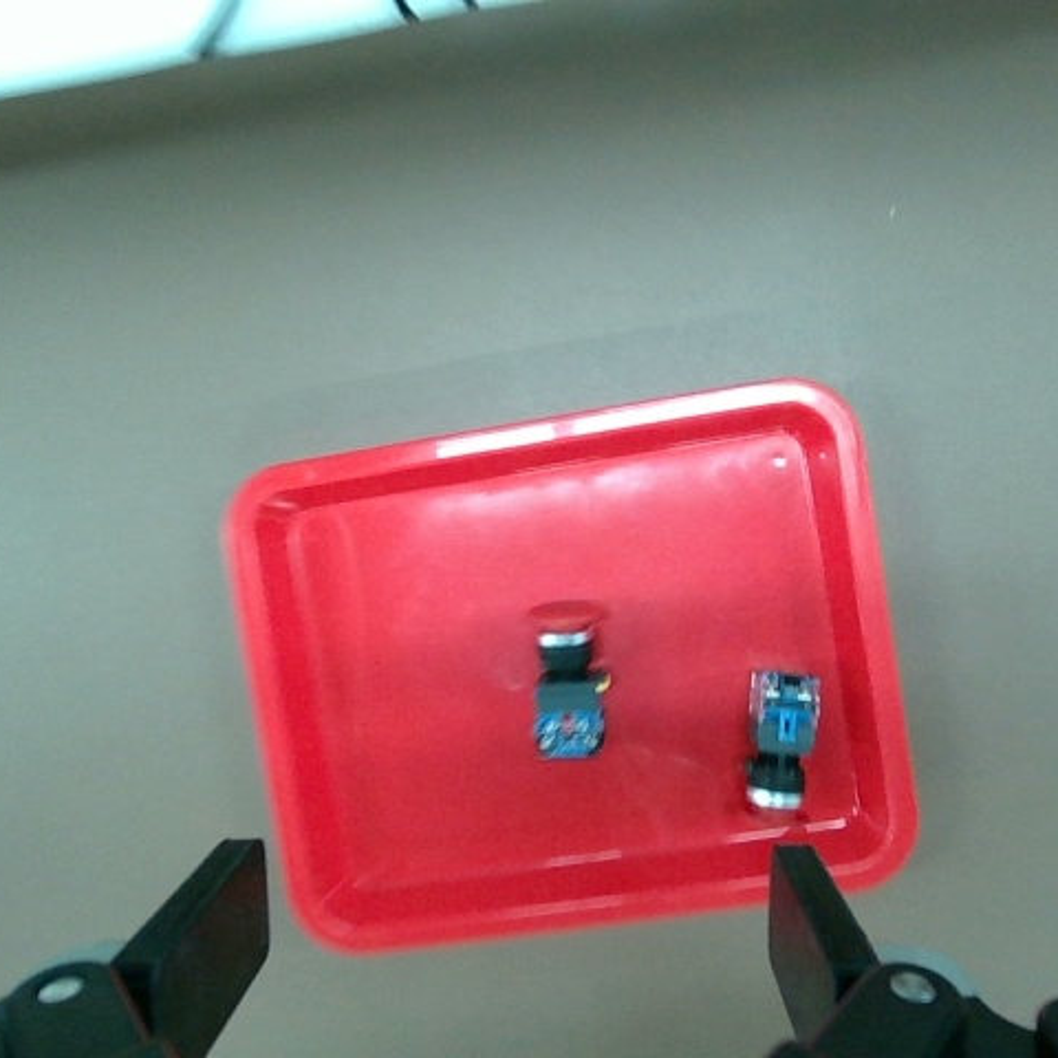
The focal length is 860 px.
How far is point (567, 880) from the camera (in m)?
0.462
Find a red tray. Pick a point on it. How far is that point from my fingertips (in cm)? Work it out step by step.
Where the fingertips would meet: pixel (521, 861), depth ≈ 16.4 cm
Red tray: pixel (708, 516), depth ≈ 45.9 cm
Forward = object depth − fingertip depth = 45.9 − 16.4 = 29.5 cm
Right of the fingertips ≈ 8.2 cm
Down from the fingertips ≈ -7.4 cm
Straight-line distance = √(forward² + right² + down²) = √(29.5² + 8.2² + (-7.4)²) = 31.5 cm
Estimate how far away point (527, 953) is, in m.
0.474
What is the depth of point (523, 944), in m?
0.474
